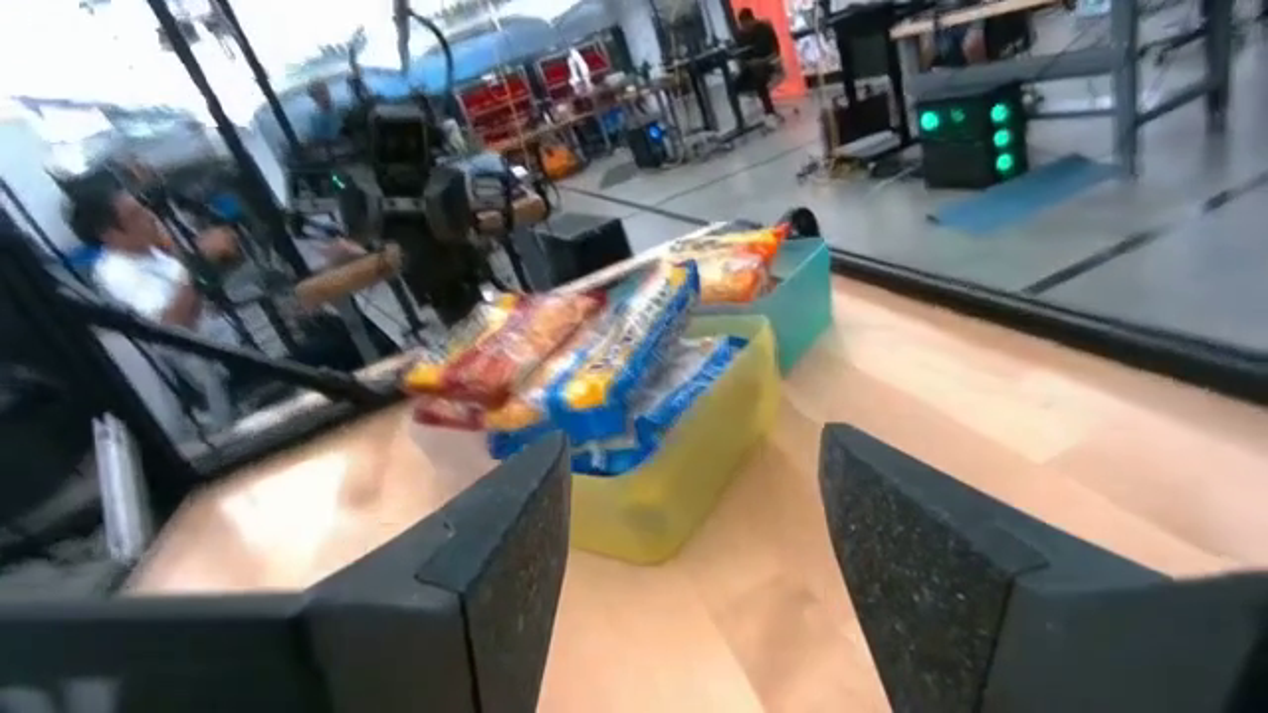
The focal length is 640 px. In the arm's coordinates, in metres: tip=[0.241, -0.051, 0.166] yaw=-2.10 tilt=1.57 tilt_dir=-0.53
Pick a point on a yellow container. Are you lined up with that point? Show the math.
Yellow container: at (674, 454)
Where the gripper would land if lowered straight down: below the image
Gap right in the image ≈ -0.027 m
Gap up in the image ≈ 0.218 m
Image right, in the arm's axes = (cos(yaw), sin(yaw)) = (cos(-2.10), sin(-2.10)) = (-0.505, -0.863)
Image up, in the arm's axes = (-sin(yaw), cos(yaw)) = (0.863, -0.505)
Move = gap right * image right + gap up * image up = -0.027 * (-0.505, -0.863) + 0.218 * (0.863, -0.505) = (0.202, -0.087) m
Target = tip + move = (0.241, -0.051) + (0.202, -0.087) = (0.443, -0.138) m
Length of the move = sqrt(0.202^2 + (-0.087)^2) = 0.220 m
Lined up (within 0.02 m)? 0.220 >= 0.02, so no
